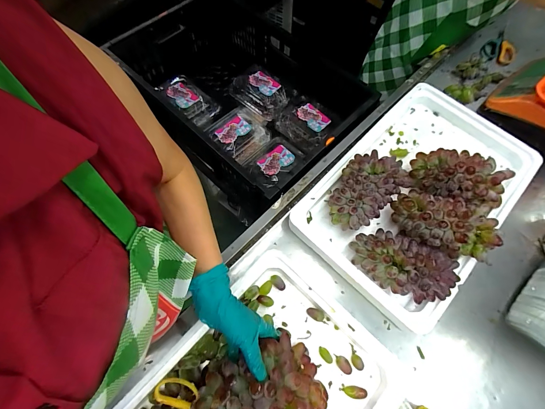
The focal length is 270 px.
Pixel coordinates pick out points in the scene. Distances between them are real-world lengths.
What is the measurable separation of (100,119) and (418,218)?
484 millimetres

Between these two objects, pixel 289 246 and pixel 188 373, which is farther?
pixel 289 246

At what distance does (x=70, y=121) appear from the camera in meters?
0.146

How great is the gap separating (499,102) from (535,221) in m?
0.289

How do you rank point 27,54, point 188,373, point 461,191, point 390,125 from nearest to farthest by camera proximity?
1. point 27,54
2. point 188,373
3. point 461,191
4. point 390,125

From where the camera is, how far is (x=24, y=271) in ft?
0.497

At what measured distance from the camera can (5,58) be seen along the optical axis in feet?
0.416

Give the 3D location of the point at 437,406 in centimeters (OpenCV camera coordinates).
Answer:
(27.2, 33.2, 44.8)

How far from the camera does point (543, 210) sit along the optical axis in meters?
0.591

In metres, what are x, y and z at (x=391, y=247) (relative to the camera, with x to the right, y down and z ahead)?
(0.199, 0.072, 0.455)

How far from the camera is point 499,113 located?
0.655 metres

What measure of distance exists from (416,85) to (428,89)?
0.030 metres

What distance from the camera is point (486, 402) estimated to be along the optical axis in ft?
1.497

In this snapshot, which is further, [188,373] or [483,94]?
[483,94]

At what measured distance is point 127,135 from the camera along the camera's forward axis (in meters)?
0.161

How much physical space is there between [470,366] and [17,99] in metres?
0.677

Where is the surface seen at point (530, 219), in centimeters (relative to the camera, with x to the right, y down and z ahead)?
(54.9, 3.2, 58.0)

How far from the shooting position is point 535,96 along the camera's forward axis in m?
0.592

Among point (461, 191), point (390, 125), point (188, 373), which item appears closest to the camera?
point (188, 373)

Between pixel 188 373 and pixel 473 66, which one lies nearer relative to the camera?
pixel 188 373

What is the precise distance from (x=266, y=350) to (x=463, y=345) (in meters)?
0.382

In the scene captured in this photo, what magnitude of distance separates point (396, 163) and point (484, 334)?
35.4 cm

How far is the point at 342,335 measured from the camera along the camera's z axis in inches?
18.38
